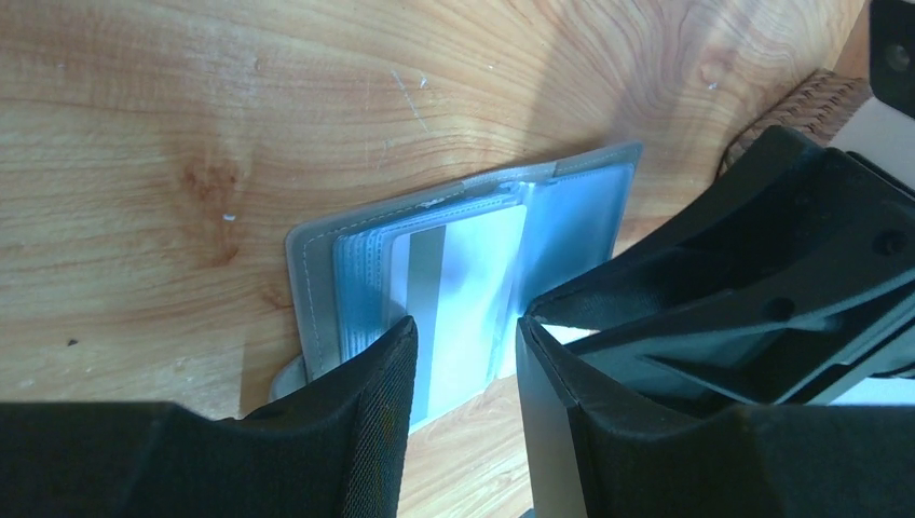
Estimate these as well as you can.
TCP advance needed to reach the woven basket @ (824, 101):
24.3cm
sensor-to-card holder @ (446, 254) distance:
15.2cm
the woven basket left or right of hand:
right
the card holder @ (446, 254) lateral displacement from the fingertips:
0.6cm to the left
